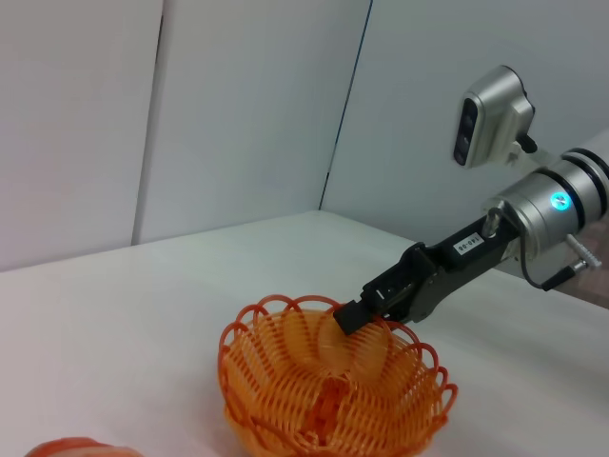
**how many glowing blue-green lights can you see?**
there is one glowing blue-green light.

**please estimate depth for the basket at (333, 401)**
The basket at (333, 401) lies at roughly 35.4 cm from the camera.

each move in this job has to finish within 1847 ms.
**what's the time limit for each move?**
each move has to finish within 1847 ms.

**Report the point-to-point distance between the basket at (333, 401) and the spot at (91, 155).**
In the real scene, the basket at (333, 401) and the spot at (91, 155) are separated by 28.8 cm, point to point.

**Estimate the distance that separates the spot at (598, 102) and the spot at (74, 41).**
A straight line from the spot at (598, 102) to the spot at (74, 41) would be 61.7 cm long.

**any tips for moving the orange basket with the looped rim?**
keep it level and grip it gently so the thin loops don't bend and nothing inside tips out.

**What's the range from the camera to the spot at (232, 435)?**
In camera coordinates, the spot at (232, 435) has a depth of 32.4 cm.

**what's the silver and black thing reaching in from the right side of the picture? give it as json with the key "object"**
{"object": "robot arm"}

